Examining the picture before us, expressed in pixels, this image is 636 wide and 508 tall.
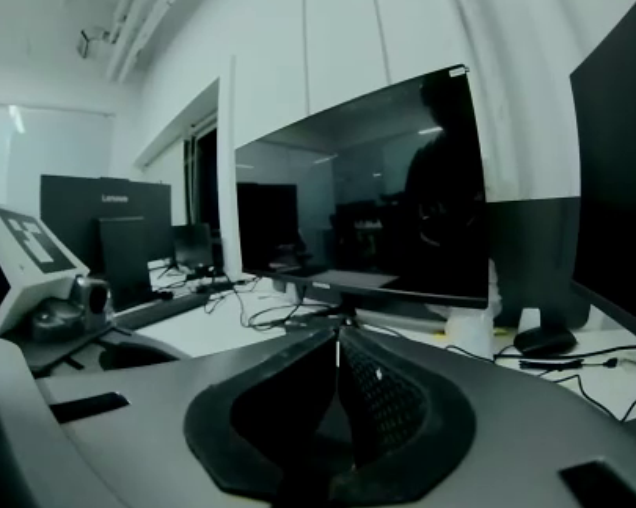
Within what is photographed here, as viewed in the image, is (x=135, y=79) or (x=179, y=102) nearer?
(x=179, y=102)

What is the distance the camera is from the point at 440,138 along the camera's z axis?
0.959 ft

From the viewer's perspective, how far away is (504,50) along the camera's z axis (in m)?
0.328

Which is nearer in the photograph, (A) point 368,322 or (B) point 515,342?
(B) point 515,342

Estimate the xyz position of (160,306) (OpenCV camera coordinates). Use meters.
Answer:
(-0.472, 0.170, 0.662)

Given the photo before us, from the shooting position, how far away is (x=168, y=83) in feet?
5.018

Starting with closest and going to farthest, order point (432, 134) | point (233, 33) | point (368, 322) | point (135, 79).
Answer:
1. point (432, 134)
2. point (368, 322)
3. point (233, 33)
4. point (135, 79)

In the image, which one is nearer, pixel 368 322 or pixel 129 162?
pixel 368 322

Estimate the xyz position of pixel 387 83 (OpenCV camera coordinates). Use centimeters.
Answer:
(18.8, -46.9, 53.6)

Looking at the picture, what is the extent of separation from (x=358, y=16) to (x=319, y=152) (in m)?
0.577

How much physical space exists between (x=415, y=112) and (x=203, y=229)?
3.359 feet

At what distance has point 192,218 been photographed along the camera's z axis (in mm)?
1771

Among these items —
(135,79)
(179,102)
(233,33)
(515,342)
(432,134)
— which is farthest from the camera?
(135,79)

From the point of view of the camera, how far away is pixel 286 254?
558mm

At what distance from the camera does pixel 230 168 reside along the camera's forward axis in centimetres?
103.0

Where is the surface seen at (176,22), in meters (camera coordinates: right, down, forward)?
(-1.432, -2.123, 1.453)

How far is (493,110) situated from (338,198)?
0.377 metres

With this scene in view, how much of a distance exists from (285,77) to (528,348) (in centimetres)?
106.6

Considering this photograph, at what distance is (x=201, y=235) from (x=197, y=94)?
90.1 cm

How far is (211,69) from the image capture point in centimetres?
108.1

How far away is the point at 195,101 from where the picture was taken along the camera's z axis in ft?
4.036

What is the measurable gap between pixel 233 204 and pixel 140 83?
278.4cm

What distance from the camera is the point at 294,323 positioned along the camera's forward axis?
20.25 inches
